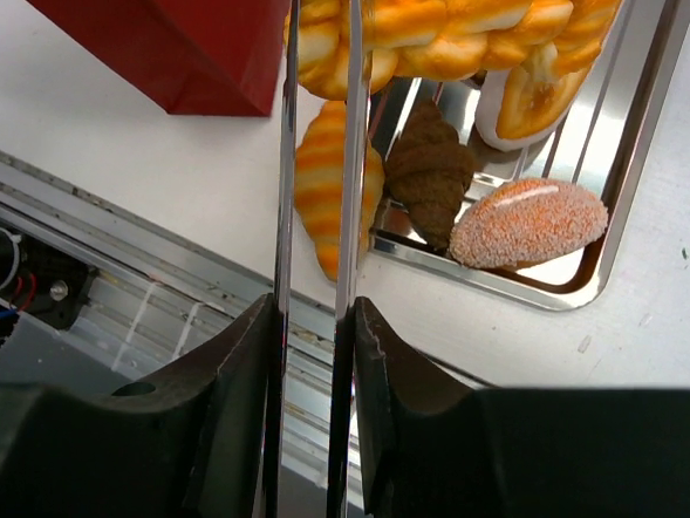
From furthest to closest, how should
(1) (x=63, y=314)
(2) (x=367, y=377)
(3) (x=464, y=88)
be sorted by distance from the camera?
(1) (x=63, y=314)
(3) (x=464, y=88)
(2) (x=367, y=377)

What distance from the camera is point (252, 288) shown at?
42.4 centimetres

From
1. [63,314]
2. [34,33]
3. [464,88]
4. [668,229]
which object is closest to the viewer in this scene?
[668,229]

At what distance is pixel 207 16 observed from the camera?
12.50 inches

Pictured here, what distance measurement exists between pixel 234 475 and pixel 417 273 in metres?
0.318

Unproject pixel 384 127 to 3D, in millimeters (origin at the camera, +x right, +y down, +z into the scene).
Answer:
(35, -118, 410)

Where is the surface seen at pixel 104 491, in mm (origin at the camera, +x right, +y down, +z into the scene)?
(-23, 22, 43)

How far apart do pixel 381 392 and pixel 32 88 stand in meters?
0.584

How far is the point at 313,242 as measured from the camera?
16.09 inches

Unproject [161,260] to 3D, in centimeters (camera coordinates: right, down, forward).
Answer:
(-18.1, 0.2, 44.6)

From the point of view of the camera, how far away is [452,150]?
35.1 centimetres

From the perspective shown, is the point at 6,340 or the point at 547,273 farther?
the point at 6,340

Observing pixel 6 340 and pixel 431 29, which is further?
pixel 6 340

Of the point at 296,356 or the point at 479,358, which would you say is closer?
the point at 479,358

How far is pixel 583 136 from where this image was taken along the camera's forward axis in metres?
0.378

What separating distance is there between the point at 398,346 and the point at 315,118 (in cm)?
31.4

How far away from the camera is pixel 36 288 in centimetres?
43.9

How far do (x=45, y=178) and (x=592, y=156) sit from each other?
0.531 meters

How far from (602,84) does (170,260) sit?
1.363 feet

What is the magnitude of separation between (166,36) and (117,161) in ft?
0.653

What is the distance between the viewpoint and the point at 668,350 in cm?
34.7

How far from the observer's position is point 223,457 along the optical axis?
0.240ft

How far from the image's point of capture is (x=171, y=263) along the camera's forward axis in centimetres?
44.4
